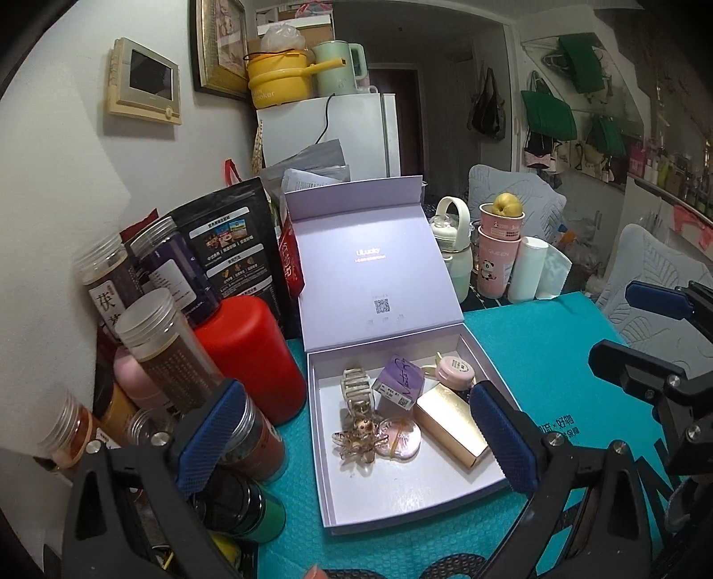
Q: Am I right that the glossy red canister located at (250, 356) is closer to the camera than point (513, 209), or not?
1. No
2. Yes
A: 2
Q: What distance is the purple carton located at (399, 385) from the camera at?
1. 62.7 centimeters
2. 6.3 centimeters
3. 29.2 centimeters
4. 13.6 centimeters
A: 3
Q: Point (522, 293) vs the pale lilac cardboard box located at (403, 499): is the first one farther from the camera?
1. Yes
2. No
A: 1
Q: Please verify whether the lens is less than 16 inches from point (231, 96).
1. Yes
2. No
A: 2
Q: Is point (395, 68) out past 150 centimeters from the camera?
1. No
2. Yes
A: 2
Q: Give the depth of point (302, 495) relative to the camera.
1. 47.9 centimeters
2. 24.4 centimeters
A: 2
